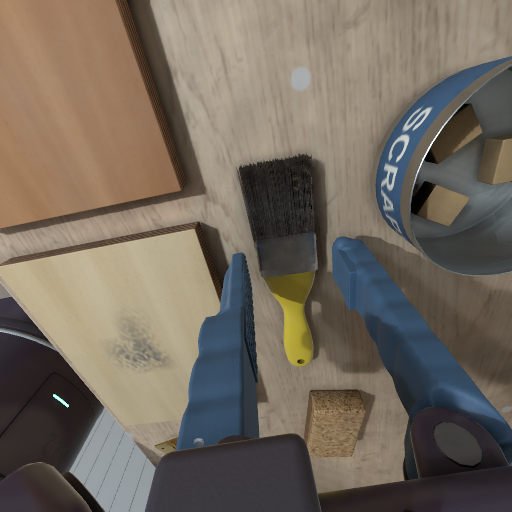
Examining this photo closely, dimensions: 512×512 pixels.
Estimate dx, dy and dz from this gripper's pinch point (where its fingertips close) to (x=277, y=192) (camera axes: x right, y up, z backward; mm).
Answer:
(22, 59, 20)

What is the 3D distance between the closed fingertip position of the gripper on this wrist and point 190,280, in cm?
5.4

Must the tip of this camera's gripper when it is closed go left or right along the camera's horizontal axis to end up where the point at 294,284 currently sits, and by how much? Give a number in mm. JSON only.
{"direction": "right", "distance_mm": 40}

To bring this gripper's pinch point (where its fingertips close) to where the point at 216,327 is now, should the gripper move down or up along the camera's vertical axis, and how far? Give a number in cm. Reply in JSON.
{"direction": "down", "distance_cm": 2.3}

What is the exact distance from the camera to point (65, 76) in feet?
0.48

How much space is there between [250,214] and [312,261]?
66 mm

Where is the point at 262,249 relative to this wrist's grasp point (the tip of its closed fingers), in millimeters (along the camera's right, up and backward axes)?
(11, 17, 0)

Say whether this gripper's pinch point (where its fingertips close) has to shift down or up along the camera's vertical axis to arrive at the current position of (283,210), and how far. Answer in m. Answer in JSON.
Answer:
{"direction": "up", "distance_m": 0.047}

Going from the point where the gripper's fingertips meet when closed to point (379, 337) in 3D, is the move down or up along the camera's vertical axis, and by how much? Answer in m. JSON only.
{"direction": "down", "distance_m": 0.030}

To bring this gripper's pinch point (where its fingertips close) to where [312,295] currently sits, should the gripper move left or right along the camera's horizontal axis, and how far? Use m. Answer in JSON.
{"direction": "right", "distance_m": 0.062}

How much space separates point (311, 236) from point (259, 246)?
1.68 inches

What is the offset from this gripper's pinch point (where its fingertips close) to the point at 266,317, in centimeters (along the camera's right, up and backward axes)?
(1.7, -5.3, -5.6)

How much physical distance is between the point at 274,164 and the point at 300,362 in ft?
0.69

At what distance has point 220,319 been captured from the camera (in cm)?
12.7

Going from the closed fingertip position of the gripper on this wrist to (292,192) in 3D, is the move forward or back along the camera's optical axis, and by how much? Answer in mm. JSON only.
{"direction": "back", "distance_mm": 22}

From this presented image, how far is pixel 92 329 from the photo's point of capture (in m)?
0.24

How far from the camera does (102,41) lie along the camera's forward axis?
0.14m

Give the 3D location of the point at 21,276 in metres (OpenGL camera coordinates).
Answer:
(-0.204, -0.018, -0.215)

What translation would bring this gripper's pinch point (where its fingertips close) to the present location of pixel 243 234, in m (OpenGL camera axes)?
(-0.005, 0.031, -0.011)

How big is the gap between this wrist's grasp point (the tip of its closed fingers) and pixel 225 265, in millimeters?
35
